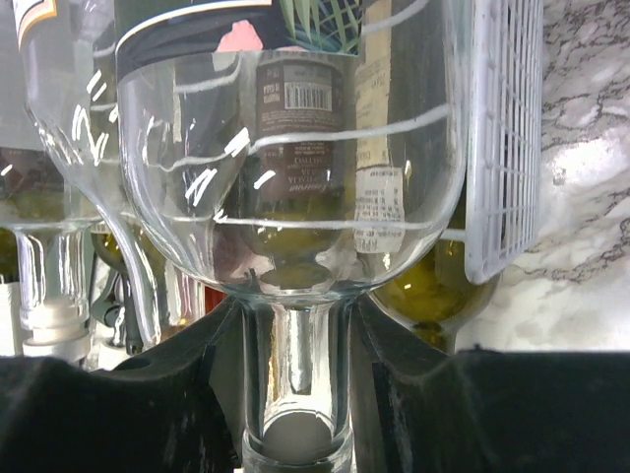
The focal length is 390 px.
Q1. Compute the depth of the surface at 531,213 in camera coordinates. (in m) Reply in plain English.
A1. Along the camera's viewing axis, the surface at 531,213 is 0.176 m out.

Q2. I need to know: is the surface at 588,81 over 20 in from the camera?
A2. no

